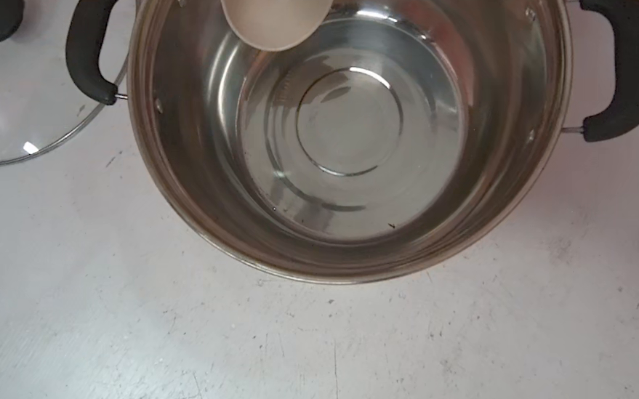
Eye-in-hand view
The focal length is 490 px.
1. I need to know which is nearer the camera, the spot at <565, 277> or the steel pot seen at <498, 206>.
the steel pot seen at <498, 206>
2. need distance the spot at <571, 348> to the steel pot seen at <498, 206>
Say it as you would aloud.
one hundred fifty-two millimetres
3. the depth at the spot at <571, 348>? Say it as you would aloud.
three hundred fifty-one millimetres
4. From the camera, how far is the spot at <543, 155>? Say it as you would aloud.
two hundred fifty-nine millimetres
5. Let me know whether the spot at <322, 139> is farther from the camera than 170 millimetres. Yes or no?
yes
